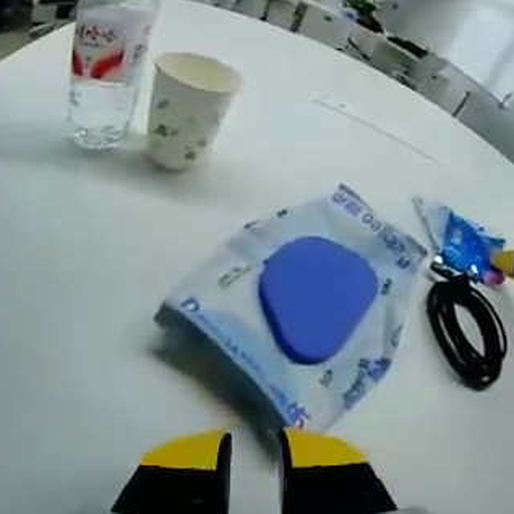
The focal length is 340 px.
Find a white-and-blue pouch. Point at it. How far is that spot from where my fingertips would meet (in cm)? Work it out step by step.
Where the fingertips would meet: pixel (247, 414), depth ≈ 12.4 cm
White-and-blue pouch: pixel (216, 304), depth ≈ 18.8 cm
Ahead = object depth - fingertip depth = 18.8 - 12.4 = 6.4 cm
Right of the fingertips ≈ -1.8 cm
Down from the fingertips ≈ -3.8 cm
Straight-line distance = sqrt(ahead^2 + right^2 + down^2) = sqrt(6.4^2 + (-1.8)^2 + (-3.8)^2) = 7.7 cm
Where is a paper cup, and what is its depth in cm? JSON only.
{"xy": [172, 125], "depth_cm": 22.2}
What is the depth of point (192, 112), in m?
0.212
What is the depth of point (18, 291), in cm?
16.3
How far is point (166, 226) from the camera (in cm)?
22.7
